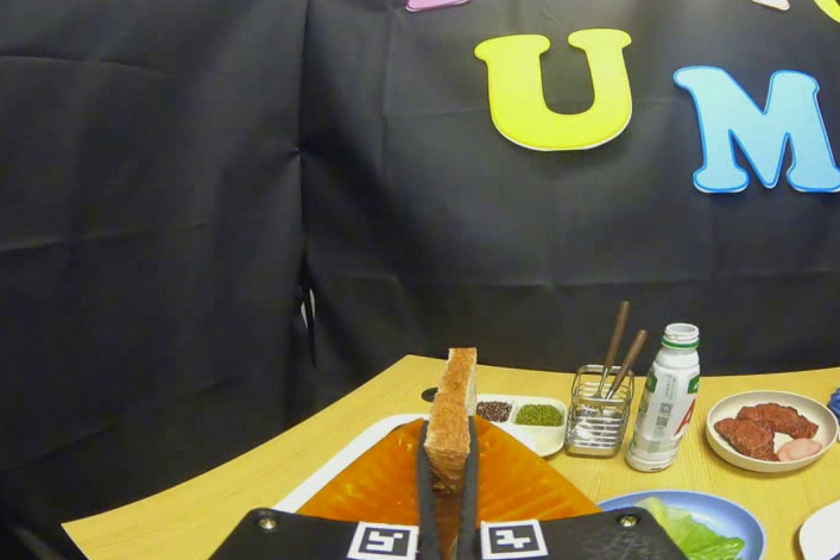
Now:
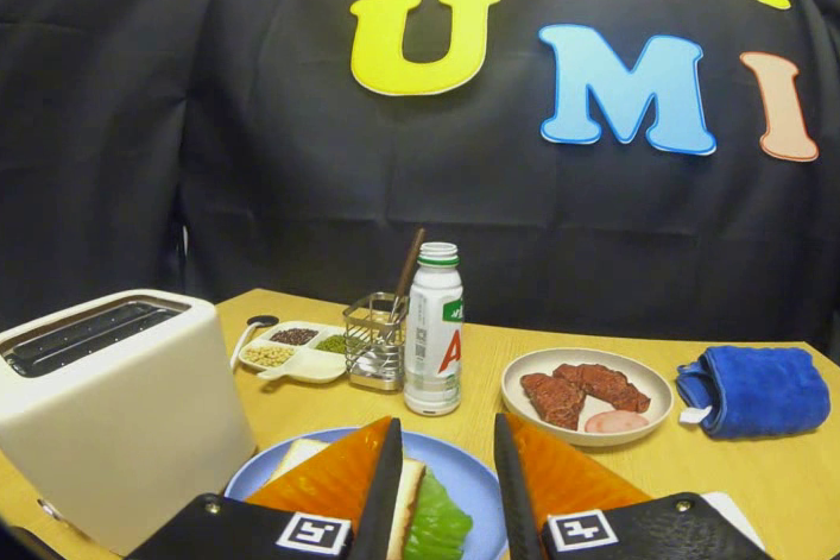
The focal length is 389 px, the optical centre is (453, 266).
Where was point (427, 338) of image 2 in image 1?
[671, 410]
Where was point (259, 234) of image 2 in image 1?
[410, 298]
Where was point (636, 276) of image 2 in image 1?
[784, 314]
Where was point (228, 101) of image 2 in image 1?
[353, 158]
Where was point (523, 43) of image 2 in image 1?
[659, 87]
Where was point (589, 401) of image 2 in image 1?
[776, 436]
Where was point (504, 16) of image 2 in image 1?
[632, 57]
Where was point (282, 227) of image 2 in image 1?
[437, 291]
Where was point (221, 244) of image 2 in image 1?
[360, 310]
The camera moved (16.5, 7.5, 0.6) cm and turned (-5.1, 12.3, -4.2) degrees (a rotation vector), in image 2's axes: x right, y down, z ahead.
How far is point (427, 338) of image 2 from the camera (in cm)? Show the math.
In image 1: (671, 410)
Lens distortion: too large to triangulate
Depth by eye: about 38.3 cm
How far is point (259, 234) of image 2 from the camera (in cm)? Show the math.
In image 1: (410, 298)
Lens distortion: too large to triangulate
Depth by eye: about 80.8 cm
